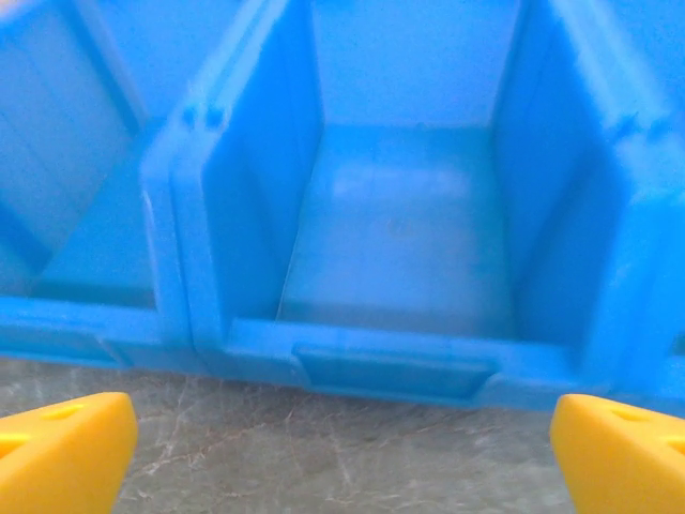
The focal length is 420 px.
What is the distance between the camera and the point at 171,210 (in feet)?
0.477

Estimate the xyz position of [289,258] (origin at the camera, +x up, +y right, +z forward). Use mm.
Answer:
(0, -28, 251)

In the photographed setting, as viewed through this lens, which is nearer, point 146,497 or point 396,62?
point 146,497

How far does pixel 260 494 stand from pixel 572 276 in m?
0.155

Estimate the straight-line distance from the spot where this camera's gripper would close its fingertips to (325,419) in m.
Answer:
0.113

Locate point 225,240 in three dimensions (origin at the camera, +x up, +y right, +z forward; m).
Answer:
(0.007, -0.043, 0.163)

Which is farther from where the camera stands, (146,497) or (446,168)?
(446,168)

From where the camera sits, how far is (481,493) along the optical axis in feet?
0.573

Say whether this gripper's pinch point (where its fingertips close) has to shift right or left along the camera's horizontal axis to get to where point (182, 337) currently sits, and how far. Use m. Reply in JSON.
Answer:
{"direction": "left", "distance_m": 0.062}

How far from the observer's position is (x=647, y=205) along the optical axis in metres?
0.125

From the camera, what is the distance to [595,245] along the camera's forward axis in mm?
140

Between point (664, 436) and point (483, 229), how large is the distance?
0.196 metres

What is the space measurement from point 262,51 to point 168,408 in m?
0.177

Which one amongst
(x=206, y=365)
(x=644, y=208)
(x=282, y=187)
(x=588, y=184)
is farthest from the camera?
(x=282, y=187)

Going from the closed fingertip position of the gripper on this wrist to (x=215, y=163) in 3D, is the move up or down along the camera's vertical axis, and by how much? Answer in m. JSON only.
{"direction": "up", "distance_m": 0.069}

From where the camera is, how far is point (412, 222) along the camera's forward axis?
0.265 meters

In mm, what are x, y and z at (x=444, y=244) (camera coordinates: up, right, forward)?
(8, 64, 252)

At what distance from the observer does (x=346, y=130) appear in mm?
330

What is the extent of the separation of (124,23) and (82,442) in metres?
0.313

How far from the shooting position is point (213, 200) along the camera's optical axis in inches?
5.98

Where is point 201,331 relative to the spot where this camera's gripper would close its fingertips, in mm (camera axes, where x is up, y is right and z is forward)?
(6, -54, 69)

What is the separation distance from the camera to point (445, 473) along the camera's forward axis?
0.180m

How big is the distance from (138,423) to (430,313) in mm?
156

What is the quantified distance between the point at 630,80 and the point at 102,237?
294 millimetres

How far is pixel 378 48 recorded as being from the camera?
29.0cm

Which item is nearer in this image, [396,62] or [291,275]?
[291,275]

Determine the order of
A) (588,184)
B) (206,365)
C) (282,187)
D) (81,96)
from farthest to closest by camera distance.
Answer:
(81,96) → (282,187) → (206,365) → (588,184)
